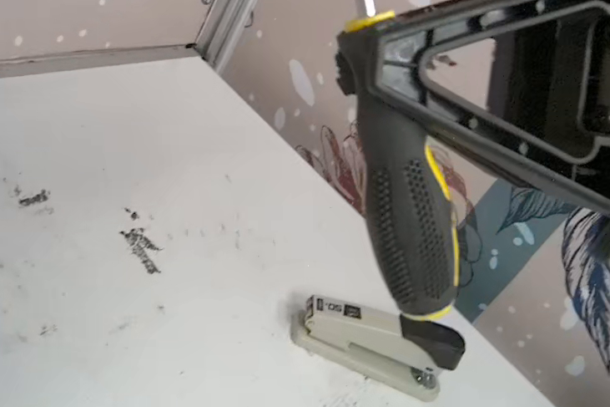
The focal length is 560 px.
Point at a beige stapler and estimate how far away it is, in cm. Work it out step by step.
Pixel: (370, 347)
Endpoints: (304, 308), (450, 370)
Span in pixels = √((450 - 304)² + (370 - 308)²) = 159 px
True span ≈ 14.4 cm
Distance = focal length × true span / span in pixels = 560 × 14.4 / 159 = 50.7 cm
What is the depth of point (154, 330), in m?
0.42
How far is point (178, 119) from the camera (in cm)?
64.3
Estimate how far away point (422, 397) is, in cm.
50.8
